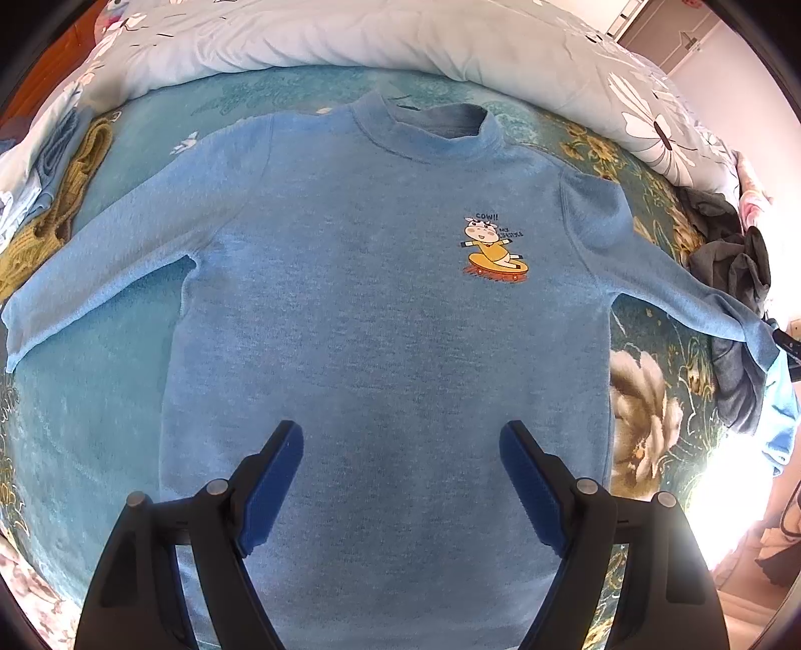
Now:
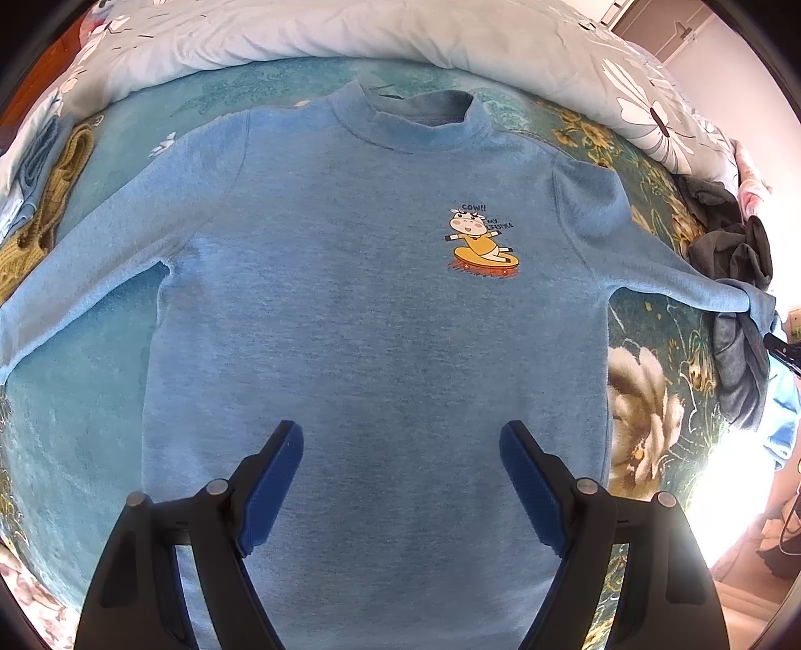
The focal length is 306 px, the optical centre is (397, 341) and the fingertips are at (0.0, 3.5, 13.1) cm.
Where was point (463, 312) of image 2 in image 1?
[477, 313]
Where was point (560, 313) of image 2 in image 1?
[565, 316]
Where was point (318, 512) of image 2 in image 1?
[336, 500]
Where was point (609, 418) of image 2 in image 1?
[611, 416]
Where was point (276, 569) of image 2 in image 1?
[293, 558]
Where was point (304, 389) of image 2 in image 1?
[327, 380]
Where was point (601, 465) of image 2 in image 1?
[604, 460]
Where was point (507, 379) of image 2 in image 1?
[517, 376]
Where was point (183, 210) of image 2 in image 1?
[207, 206]
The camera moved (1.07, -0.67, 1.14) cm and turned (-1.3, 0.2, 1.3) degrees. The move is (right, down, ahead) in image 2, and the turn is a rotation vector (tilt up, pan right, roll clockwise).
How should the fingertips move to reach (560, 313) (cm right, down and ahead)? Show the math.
Match in image 1: (565, 316)
Lens distortion: too large to triangulate
Depth ≈ 19.4 cm
Right of the camera ≈ 11.5 cm
Down from the camera ≈ -2.0 cm
From the fingertips = (right, down, depth) - fingertips = (11.5, -2.0, 19.4) - (0.0, 3.5, 13.1) = (11.5, -5.5, 6.3) cm
Is that point where the fingertips would close? no
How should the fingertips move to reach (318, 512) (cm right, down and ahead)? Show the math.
Match in image 1: (336, 500)
Lens distortion: too large to triangulate
Depth ≈ 15.0 cm
Right of the camera ≈ -4.5 cm
Down from the camera ≈ 9.7 cm
From the fingertips = (right, down, depth) - fingertips = (-4.5, 9.7, 15.0) - (0.0, 3.5, 13.1) = (-4.5, 6.2, 1.9) cm
Is that point where the fingertips would close? no
